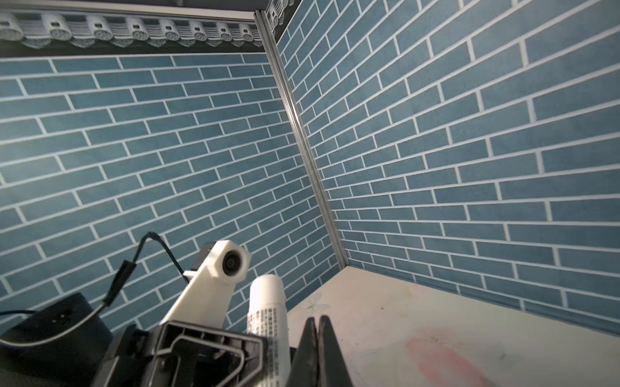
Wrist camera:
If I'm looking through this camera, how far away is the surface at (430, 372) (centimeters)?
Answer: The surface at (430, 372) sits about 39.4 cm away.
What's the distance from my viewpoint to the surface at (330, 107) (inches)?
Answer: Close to 27.5 in.
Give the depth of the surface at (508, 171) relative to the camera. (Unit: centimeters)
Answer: Depth: 40.0 cm.
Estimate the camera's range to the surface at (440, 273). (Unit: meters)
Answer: 0.591 m from the camera.
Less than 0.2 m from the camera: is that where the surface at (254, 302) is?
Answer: Yes.
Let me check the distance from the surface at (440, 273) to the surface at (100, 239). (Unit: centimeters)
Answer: I get 87.4 cm.
